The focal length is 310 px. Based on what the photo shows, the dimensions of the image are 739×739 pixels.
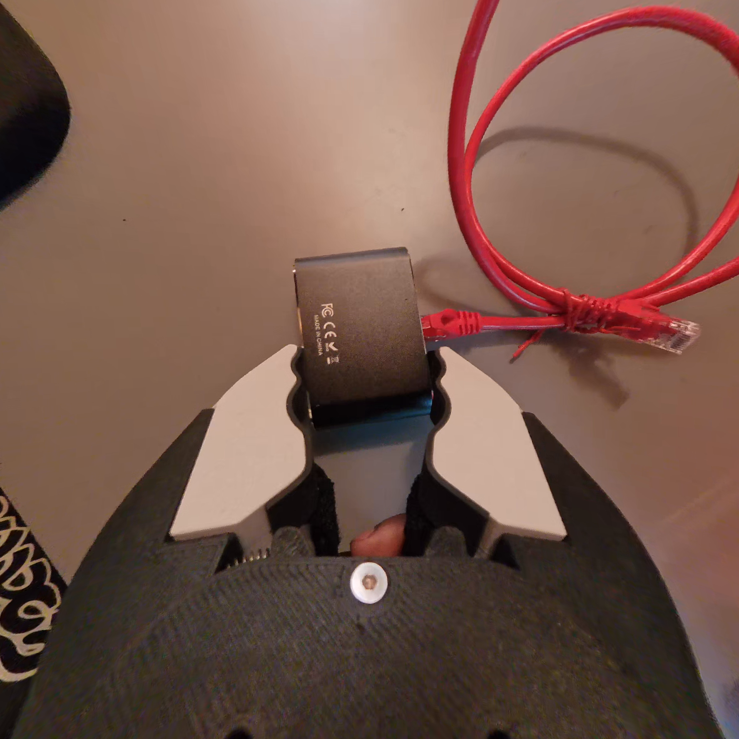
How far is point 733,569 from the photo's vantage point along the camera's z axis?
0.482 feet

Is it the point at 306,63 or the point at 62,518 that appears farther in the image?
the point at 306,63

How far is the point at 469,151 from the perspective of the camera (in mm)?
155

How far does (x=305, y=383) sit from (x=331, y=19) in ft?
0.66

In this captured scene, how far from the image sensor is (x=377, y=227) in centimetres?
15.9

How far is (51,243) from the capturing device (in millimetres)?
151

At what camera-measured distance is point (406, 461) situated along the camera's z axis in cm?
14.7

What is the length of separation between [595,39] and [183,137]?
0.762ft

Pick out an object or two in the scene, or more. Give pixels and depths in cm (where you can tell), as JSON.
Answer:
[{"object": "ethernet cord", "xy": [459, 171]}, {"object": "small dark switch", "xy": [358, 323], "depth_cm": 13.2}, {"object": "grey bench", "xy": [239, 139], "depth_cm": 16.0}]

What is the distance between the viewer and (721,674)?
14.2cm

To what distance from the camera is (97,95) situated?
15.9 cm

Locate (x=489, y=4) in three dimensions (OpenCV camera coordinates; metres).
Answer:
(0.036, -0.110, 0.093)

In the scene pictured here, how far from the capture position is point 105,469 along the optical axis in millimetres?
141

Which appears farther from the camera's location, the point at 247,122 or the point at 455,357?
the point at 247,122

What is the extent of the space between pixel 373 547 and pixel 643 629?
9.6 centimetres

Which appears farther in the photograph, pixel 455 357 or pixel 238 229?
pixel 238 229

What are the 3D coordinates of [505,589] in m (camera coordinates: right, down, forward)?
(0.022, 0.035, 0.049)
